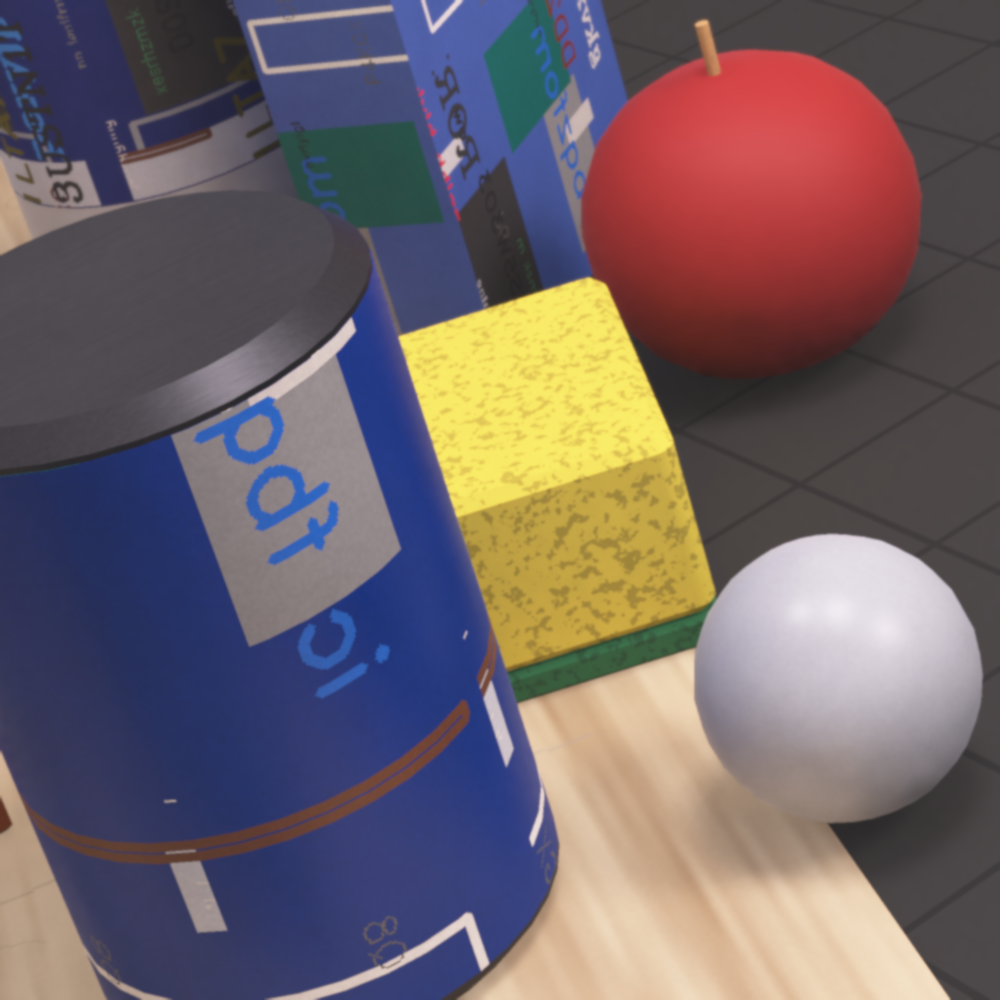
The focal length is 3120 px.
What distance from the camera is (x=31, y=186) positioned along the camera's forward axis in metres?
0.66

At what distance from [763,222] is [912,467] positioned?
0.05m

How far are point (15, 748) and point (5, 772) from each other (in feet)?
0.36

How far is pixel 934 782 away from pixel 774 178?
0.478 ft

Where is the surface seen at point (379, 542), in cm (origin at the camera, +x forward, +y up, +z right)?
(42.5, -0.6, -1.6)

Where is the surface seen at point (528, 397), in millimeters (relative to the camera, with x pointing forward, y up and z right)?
(528, 17, 5)

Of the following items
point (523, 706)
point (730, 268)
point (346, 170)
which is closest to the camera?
point (523, 706)

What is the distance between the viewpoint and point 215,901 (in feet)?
1.43

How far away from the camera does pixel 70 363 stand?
1.368 ft

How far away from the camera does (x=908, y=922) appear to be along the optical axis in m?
0.45

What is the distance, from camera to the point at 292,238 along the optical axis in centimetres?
43.3

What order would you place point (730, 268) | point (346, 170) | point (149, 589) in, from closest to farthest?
point (149, 589)
point (730, 268)
point (346, 170)

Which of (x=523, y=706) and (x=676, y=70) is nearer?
(x=523, y=706)

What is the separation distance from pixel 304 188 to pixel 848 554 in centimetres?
19.5

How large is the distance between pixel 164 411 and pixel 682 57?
37.3 cm

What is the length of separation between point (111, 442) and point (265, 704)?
4.5 cm

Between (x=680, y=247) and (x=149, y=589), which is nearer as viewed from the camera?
(x=149, y=589)

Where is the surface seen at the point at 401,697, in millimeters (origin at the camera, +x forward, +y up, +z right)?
(433, -27, -14)

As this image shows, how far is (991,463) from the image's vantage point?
55.1 centimetres

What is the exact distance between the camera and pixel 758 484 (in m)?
0.57

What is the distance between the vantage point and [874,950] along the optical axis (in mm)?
442

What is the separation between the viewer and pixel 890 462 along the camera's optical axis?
56.0 centimetres
